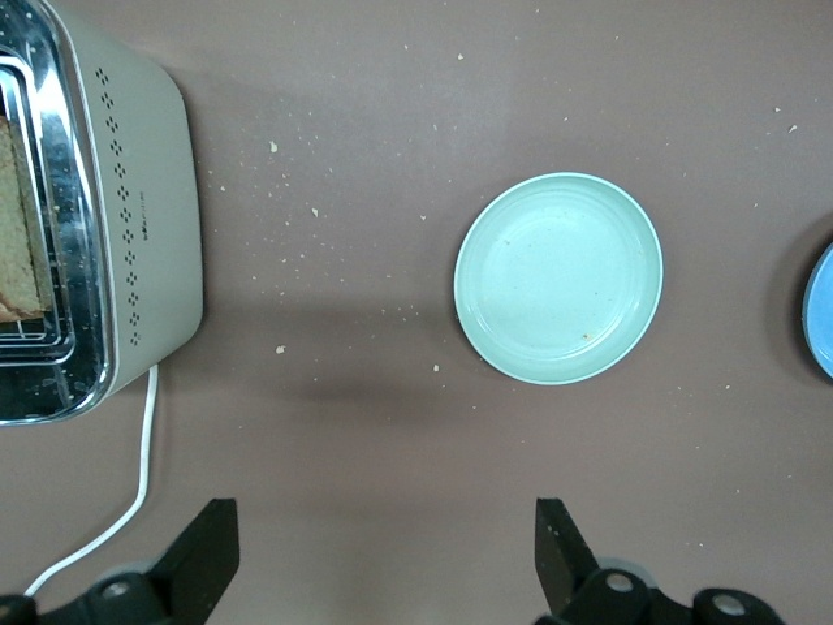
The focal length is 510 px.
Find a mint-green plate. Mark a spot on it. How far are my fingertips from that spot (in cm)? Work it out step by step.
Where the fingertips would meet: pixel (389, 509), depth ≈ 16.4 cm
Mint-green plate: pixel (560, 270), depth ≈ 48.4 cm
Ahead = object depth - fingertip depth = 48.4 - 16.4 = 32.0 cm
Right of the fingertips ≈ 14.4 cm
Down from the fingertips ≈ -10.8 cm
Total distance = √(ahead² + right² + down²) = √(32.0² + 14.4² + (-10.8)²) = 36.7 cm
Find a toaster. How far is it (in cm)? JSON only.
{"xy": [96, 124], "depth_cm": 27.7}
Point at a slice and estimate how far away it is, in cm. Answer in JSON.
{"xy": [21, 305], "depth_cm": 26.1}
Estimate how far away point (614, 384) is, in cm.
52.0
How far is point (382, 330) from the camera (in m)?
0.486
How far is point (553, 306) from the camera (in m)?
0.492
